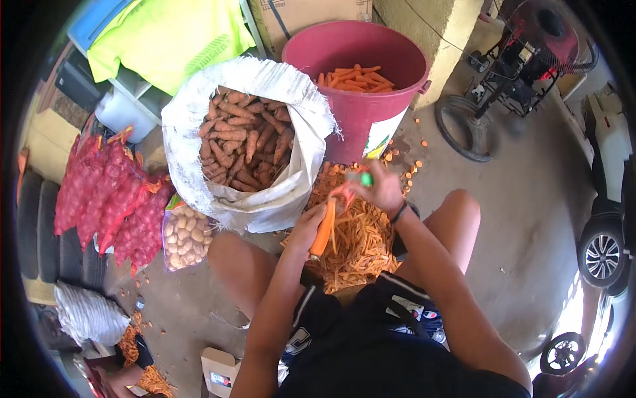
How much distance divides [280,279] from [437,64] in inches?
41.76

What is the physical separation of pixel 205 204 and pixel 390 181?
472 millimetres

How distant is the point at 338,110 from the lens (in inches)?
20.67

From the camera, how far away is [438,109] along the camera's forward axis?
1044 millimetres

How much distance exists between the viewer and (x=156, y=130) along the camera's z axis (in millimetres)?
662

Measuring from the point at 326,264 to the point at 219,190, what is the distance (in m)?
0.471

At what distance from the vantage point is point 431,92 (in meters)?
0.940

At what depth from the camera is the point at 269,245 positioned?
0.967 metres

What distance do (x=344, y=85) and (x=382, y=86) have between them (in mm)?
161

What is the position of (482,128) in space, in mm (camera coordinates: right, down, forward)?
(1021, -498, 983)

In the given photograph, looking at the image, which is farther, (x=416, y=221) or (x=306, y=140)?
(x=306, y=140)

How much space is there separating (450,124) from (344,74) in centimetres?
73.6

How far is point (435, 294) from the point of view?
32.9 centimetres

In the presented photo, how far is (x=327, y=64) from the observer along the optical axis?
0.710 metres

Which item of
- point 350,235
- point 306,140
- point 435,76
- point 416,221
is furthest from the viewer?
point 435,76

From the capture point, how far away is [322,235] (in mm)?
431

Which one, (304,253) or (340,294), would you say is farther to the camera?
(340,294)

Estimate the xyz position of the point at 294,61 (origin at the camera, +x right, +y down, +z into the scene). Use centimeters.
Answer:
(-12.0, -53.6, 62.3)

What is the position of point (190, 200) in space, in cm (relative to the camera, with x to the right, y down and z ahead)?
(-37.4, -1.3, 47.3)

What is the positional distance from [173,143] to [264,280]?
437 mm

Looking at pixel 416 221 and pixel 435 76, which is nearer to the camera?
pixel 416 221

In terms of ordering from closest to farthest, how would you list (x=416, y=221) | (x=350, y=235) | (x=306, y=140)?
(x=416, y=221) < (x=306, y=140) < (x=350, y=235)

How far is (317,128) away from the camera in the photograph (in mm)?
531
